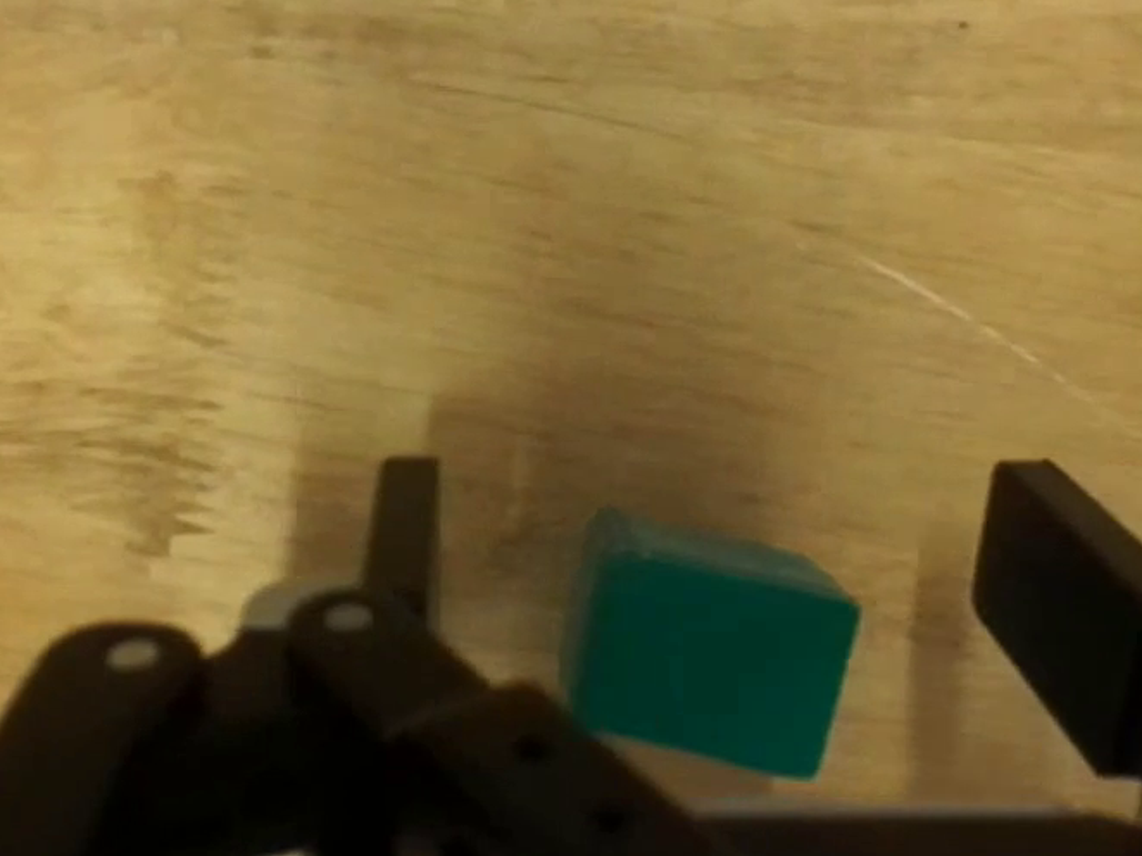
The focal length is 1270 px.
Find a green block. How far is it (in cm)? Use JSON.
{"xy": [715, 648], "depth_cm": 16.1}
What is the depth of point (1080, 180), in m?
0.185
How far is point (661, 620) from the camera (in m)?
0.162
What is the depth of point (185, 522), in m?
0.195
